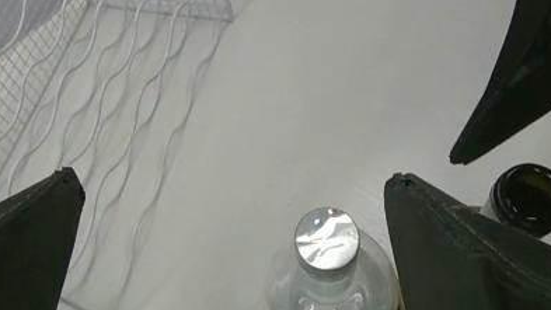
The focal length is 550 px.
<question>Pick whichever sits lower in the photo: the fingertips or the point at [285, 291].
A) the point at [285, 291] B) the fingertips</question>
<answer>A</answer>
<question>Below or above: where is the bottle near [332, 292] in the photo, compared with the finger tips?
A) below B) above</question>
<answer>A</answer>
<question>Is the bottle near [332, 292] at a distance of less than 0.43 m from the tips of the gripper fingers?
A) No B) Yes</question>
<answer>B</answer>
